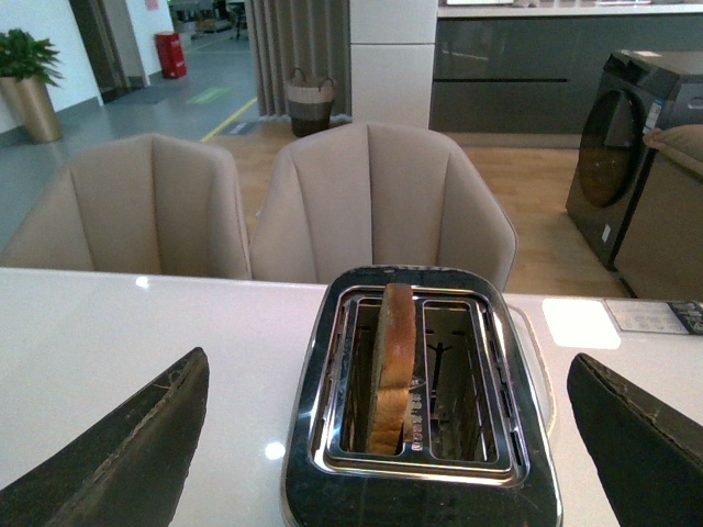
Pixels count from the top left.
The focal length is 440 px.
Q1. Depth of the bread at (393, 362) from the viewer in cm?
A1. approx. 26.2 cm

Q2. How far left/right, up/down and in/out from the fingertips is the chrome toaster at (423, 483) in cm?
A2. right by 3.0 cm, down by 14.4 cm, forward by 6.6 cm

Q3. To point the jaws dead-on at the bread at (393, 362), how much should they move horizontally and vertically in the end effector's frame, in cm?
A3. right by 1.7 cm, down by 11.1 cm

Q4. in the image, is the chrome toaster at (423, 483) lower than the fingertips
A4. yes

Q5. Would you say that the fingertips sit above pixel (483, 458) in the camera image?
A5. yes

